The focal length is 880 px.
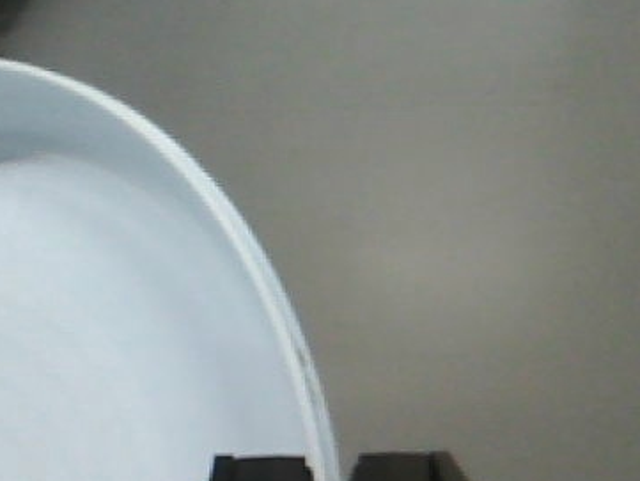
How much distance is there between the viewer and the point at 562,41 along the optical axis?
1416mm

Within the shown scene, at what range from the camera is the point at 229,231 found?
139 mm

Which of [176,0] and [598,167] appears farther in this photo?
[598,167]

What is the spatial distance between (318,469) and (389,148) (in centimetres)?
99.9

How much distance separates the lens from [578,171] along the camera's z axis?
164.6 centimetres

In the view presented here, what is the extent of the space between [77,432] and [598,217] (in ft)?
5.154

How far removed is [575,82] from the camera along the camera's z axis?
157.2 cm

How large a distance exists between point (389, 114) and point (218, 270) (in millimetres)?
959

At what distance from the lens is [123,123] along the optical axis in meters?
0.155

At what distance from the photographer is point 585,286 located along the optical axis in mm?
1558

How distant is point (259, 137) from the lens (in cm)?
110.2

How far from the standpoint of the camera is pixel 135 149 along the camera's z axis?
0.154 metres

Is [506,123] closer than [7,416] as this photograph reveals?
No

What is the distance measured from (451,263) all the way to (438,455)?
982 millimetres

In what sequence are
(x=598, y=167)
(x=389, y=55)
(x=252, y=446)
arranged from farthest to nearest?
(x=598, y=167) → (x=389, y=55) → (x=252, y=446)

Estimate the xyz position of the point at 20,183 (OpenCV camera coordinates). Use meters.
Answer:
(-0.059, -0.011, 0.175)

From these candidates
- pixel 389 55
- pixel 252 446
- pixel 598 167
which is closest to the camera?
pixel 252 446

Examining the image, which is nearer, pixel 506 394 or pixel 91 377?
pixel 91 377

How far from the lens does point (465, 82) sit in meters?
1.119

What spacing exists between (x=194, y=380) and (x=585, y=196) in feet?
5.135

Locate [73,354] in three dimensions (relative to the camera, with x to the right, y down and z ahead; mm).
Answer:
(-47, 22, 166)

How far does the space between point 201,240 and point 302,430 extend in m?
0.041

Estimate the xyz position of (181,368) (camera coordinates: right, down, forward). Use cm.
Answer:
(-2.5, 2.3, 15.6)
